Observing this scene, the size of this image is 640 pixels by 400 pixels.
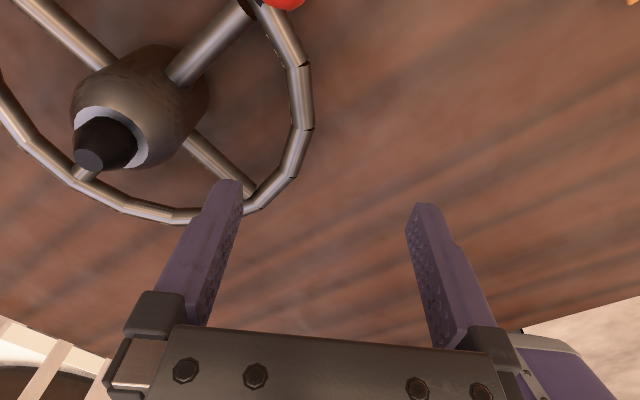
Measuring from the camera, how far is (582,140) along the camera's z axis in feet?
0.619

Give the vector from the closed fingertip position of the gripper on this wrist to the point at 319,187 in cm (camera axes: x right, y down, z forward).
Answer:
(-0.4, -1.1, 8.7)

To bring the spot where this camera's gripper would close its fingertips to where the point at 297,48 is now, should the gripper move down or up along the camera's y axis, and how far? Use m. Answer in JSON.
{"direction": "up", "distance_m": 0.066}

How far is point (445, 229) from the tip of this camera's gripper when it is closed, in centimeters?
4.6

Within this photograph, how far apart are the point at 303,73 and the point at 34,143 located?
147 millimetres

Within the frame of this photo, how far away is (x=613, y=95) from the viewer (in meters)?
0.171

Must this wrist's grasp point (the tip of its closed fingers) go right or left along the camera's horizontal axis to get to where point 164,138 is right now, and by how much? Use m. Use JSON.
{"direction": "left", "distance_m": 0.068}

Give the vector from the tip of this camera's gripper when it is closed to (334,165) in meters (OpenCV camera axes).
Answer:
(0.006, -0.025, 0.075)

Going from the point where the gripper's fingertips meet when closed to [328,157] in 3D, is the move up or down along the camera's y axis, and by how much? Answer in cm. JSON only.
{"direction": "up", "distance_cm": 3.0}

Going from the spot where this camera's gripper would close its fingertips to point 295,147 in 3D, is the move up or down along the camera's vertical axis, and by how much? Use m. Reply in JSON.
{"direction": "up", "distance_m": 0.029}

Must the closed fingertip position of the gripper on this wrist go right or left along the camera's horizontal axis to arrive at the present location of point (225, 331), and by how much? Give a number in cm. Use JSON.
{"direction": "left", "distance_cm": 2.3}

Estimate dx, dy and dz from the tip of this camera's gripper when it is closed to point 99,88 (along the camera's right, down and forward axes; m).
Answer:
(-0.086, -0.045, -0.011)

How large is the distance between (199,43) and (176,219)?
108mm

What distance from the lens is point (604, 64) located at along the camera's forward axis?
161 millimetres

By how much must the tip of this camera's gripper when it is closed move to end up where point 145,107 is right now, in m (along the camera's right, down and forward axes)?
(-0.072, -0.039, -0.007)

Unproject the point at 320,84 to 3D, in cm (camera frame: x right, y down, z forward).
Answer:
(0.0, -6.3, 17.2)

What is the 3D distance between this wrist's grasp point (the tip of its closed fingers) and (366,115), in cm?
7.7

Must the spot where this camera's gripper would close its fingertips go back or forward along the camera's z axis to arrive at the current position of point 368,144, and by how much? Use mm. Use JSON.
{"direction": "forward", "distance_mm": 64}

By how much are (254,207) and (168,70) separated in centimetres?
8.2

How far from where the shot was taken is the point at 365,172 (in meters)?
0.208
